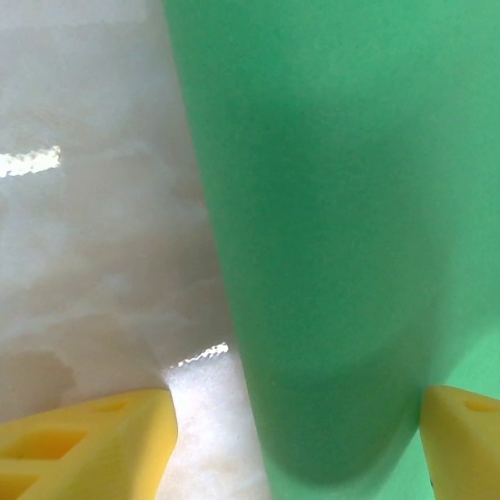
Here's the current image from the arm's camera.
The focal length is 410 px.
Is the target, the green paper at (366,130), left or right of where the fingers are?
Pretty sure it's right.
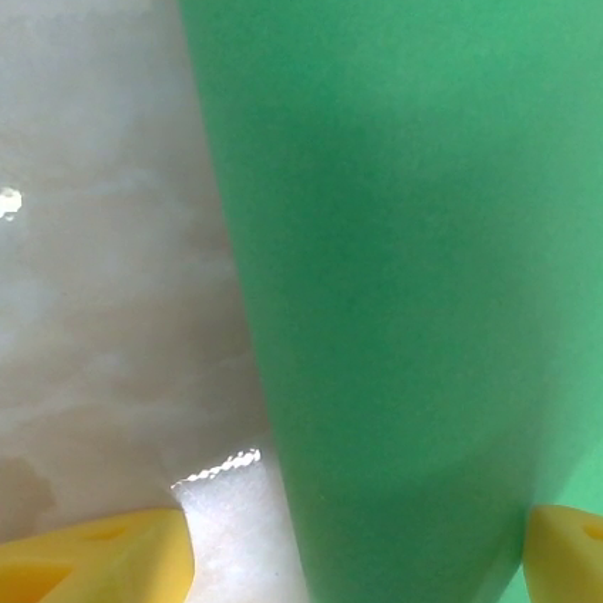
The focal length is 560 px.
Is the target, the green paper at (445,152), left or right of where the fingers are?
Pretty sure it's right.
